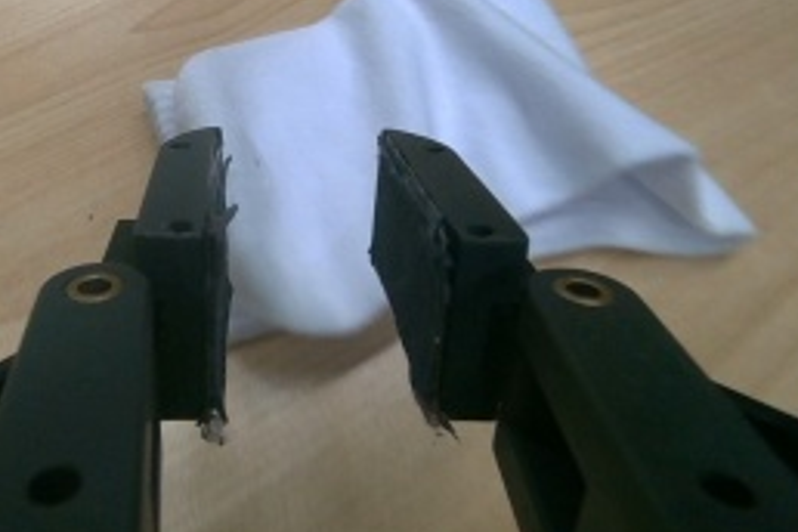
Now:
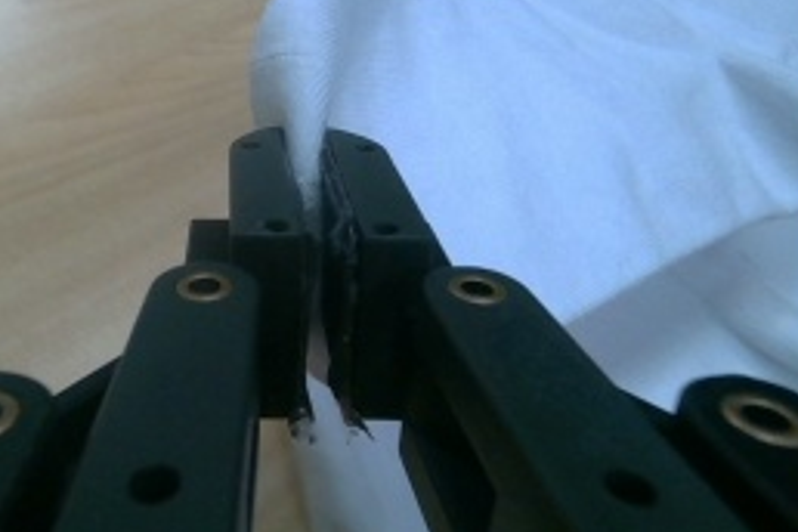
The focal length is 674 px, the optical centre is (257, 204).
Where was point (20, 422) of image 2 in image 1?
on the gripper
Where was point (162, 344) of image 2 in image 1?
on the gripper
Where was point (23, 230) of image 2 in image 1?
hidden
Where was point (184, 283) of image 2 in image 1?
on the gripper
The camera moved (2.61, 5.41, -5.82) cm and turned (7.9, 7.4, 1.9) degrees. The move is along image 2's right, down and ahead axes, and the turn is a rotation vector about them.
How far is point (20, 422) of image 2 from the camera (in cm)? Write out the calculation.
In image 1: it moves with the camera, so can't triangulate
Depth by eye ≈ 6.0 cm
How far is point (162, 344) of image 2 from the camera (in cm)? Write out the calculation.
In image 1: it moves with the camera, so can't triangulate
Depth by eye ≈ 6.7 cm
